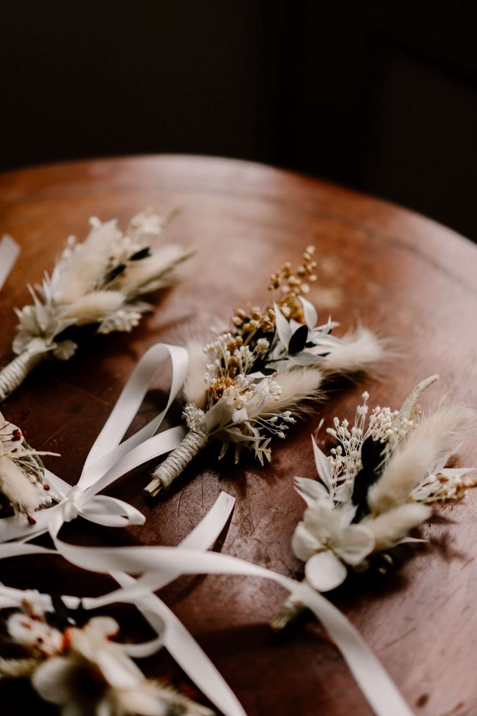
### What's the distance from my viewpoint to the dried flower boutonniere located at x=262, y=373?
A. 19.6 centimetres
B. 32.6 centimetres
B

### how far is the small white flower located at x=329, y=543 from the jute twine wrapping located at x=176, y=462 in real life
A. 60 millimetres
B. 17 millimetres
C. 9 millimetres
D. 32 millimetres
A

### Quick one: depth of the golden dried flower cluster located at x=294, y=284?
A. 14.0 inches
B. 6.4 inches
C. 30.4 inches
A

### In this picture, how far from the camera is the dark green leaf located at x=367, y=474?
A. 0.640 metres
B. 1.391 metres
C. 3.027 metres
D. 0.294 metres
D

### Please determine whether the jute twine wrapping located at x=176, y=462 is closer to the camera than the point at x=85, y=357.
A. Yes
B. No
A

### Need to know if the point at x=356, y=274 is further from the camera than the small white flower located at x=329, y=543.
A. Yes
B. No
A

